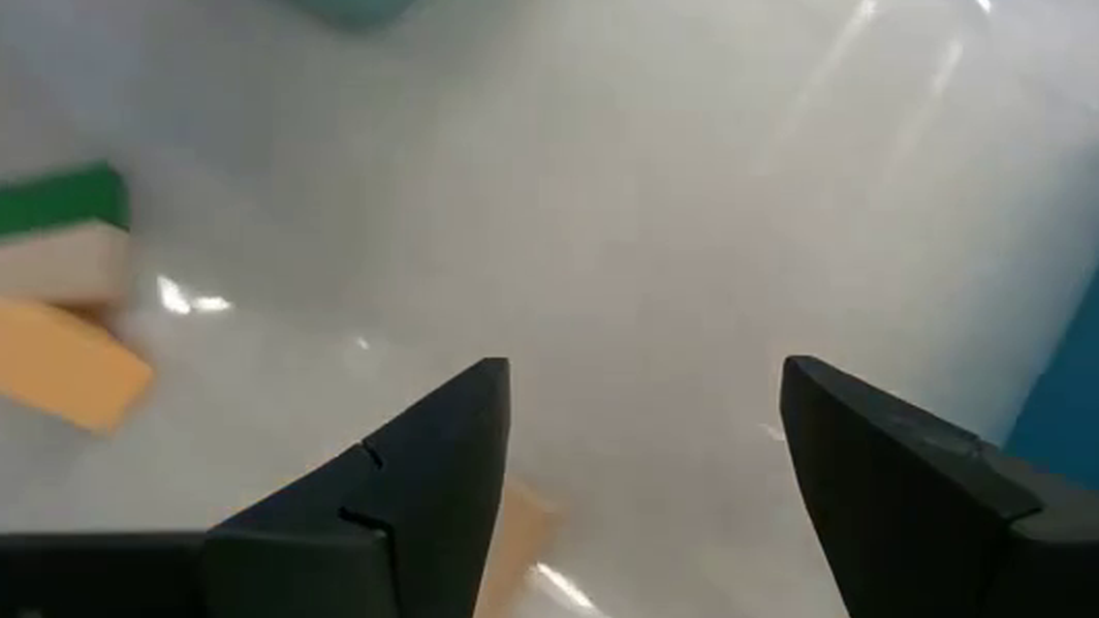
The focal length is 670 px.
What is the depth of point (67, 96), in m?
0.28
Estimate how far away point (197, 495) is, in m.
0.24
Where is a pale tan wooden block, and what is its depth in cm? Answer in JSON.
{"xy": [58, 265], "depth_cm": 24.8}
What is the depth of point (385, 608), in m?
0.06
